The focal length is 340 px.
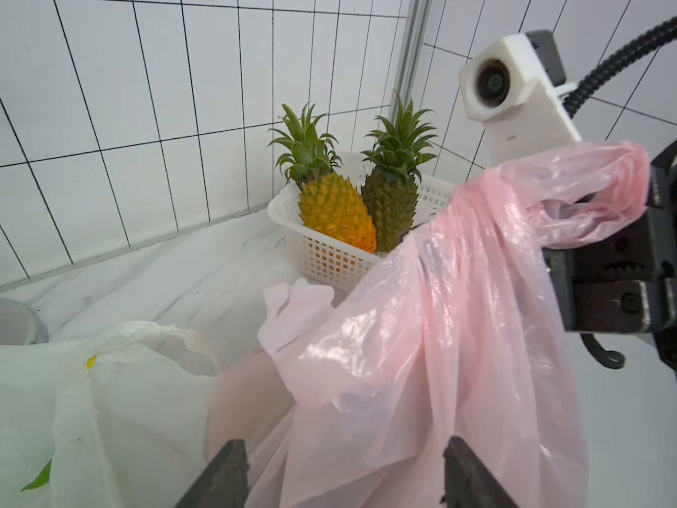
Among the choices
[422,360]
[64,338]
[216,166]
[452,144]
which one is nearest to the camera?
[422,360]

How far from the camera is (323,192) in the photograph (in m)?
0.460

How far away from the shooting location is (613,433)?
0.393 metres

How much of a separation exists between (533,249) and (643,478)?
15.81 inches

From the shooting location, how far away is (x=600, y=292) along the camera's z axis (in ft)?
0.473

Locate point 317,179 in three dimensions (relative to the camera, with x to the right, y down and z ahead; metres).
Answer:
(-0.028, -0.095, 0.466)

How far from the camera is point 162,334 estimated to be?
1.269ft

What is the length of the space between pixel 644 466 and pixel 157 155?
71.7 centimetres

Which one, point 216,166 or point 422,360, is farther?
point 216,166

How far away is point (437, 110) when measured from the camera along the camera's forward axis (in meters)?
0.726

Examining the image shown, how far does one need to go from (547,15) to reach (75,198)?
75.1 cm

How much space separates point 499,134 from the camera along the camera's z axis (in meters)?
0.189

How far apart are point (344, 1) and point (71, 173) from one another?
49.7 centimetres

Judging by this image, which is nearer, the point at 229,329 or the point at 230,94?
the point at 229,329

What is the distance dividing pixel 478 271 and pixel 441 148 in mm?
678

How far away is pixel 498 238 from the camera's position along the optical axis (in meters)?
0.134

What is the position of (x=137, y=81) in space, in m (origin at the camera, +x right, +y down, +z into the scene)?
(-0.271, -0.217, 0.454)

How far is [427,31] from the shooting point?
0.688 metres

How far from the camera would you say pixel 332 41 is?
61.5cm

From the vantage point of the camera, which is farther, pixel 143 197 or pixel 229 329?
pixel 143 197

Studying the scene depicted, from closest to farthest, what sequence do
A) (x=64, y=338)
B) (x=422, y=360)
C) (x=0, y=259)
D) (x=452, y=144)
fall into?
1. (x=422, y=360)
2. (x=64, y=338)
3. (x=0, y=259)
4. (x=452, y=144)

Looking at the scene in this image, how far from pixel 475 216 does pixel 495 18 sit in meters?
0.622

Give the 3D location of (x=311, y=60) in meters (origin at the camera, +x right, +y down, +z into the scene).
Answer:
(-0.047, -0.321, 0.606)
